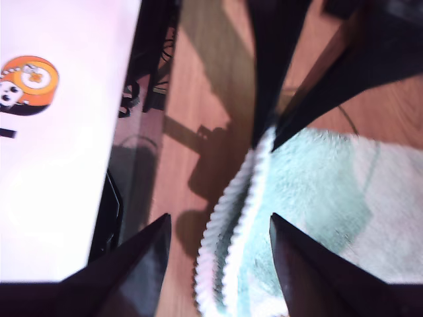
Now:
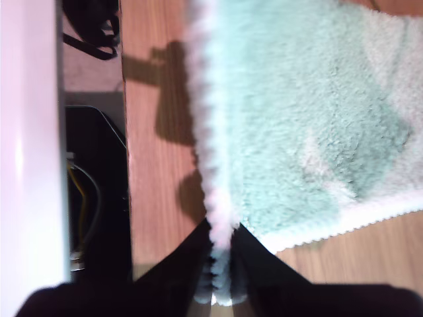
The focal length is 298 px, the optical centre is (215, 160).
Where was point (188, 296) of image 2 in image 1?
on the gripper
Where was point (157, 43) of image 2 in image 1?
[204, 123]
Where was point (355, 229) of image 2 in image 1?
hidden
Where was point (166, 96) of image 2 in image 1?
[202, 161]
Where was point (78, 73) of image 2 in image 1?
hidden
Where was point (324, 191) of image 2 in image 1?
hidden
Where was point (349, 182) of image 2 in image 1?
hidden
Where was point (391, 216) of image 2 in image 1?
hidden
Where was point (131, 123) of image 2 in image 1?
[173, 175]
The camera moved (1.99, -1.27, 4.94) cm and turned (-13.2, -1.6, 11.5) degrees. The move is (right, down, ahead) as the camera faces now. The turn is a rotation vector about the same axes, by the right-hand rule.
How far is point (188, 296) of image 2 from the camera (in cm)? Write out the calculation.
In image 1: it moves with the camera, so can't triangulate
Depth ≈ 7.2 cm
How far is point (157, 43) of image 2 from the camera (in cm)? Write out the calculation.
In image 1: (204, 123)
Lens distortion: small
Corrected for the turn = (204, 123) rotated by (13.2, 1.6, -11.5) degrees = (197, 53)
Parallax in x = 197 - 157 = 40 px
Pixels from centre = 197 - 215 = -18 px
Depth = (focal length · move right - pixels from centre · move ahead) / parallax = (298 · 1.99 - (-18) · 4.94) / 40 = (593.02 - (-88.92)) / 40 = 681.94 / 40 = 17.0 cm
